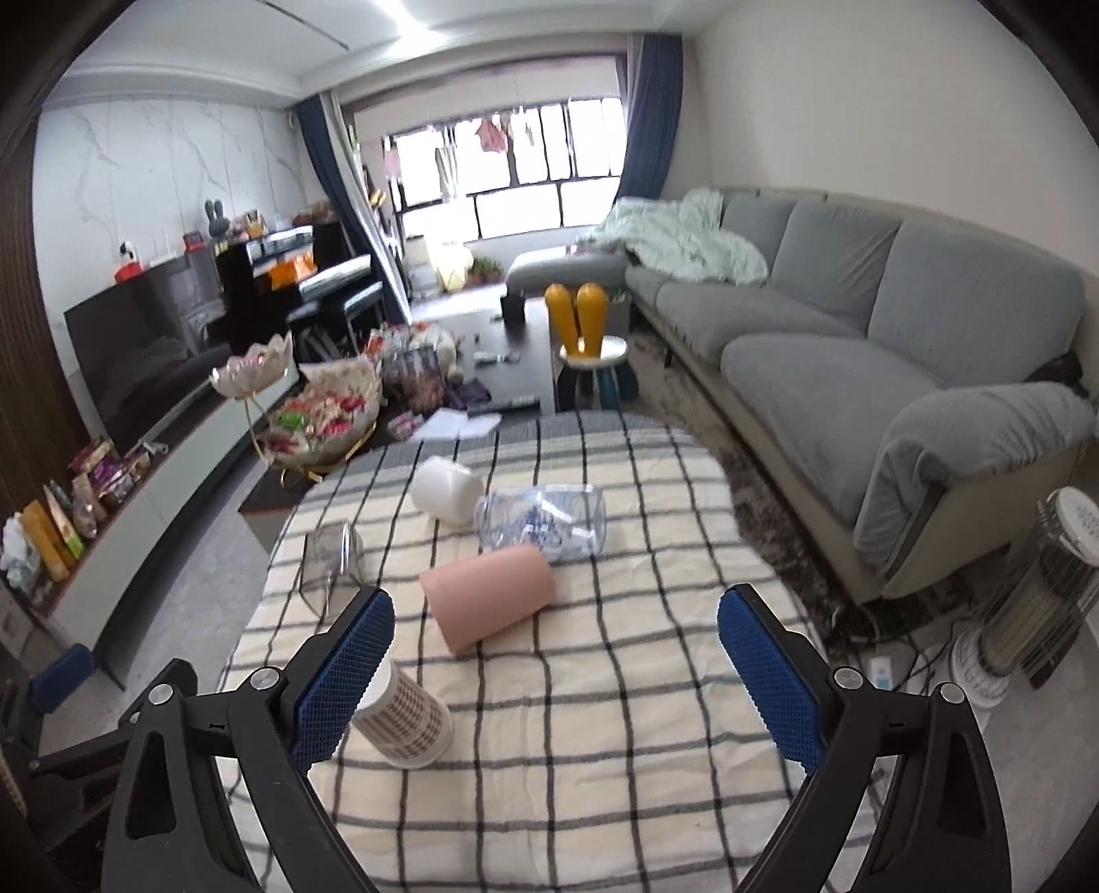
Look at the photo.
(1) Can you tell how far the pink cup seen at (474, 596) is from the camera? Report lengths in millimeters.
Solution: 326 millimeters
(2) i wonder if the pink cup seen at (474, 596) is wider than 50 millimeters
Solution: Yes
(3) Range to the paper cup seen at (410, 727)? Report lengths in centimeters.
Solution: 24.3 centimeters
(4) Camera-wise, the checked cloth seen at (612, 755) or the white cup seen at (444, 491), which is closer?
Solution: The checked cloth
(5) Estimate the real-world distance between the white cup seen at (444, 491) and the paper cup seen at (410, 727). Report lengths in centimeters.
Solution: 26.4 centimeters
